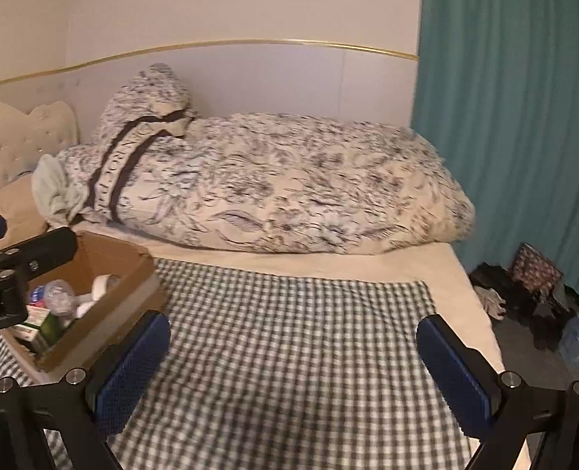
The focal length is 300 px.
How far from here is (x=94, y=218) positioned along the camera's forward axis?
0.820 m

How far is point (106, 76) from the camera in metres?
1.317

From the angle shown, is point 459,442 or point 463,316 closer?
point 459,442

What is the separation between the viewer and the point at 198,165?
74.2 cm

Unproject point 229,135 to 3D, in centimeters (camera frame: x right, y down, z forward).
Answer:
(-18.0, -29.8, 84.4)

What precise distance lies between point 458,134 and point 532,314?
1.095 m

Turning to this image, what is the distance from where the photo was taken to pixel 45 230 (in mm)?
734

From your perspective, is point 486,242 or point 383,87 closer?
point 383,87

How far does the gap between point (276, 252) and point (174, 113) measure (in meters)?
0.658

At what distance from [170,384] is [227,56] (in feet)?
4.414

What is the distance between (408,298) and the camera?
1.879ft

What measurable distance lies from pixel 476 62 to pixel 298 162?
1064 millimetres

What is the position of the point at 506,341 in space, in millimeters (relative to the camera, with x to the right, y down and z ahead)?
(1113, 560, 1159)

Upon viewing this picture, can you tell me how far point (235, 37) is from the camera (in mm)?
1153

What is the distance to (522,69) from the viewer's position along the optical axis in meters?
0.961

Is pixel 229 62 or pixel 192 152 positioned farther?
pixel 229 62

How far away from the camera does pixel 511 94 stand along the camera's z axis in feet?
3.434

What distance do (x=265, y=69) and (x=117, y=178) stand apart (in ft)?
2.850

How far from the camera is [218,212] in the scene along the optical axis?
0.698 m

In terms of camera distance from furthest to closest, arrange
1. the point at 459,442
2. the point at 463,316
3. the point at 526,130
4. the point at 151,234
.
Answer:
the point at 526,130 > the point at 151,234 > the point at 463,316 > the point at 459,442

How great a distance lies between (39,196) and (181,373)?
2.572 feet

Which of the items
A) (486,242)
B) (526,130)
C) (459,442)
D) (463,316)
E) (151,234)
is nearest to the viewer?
(459,442)

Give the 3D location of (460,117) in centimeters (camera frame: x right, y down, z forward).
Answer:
(82.5, -56.4, 118.2)
